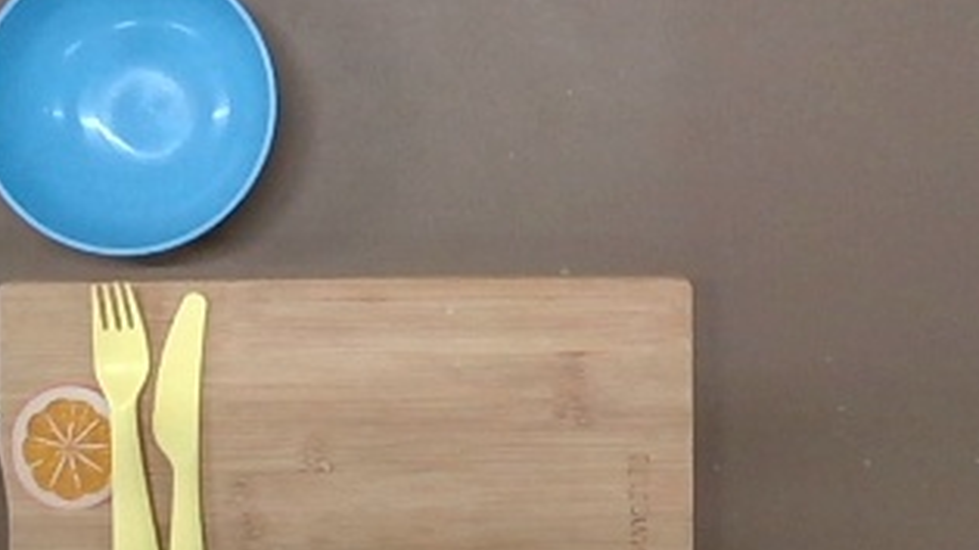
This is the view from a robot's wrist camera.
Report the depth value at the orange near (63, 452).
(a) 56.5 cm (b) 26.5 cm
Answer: a
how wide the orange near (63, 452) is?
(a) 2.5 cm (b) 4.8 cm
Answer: b
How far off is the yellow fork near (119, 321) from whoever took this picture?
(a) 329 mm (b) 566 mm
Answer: b
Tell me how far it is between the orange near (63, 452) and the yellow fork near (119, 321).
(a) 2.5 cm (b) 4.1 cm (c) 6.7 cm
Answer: c
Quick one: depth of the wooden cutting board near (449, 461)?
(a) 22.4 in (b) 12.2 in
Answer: a
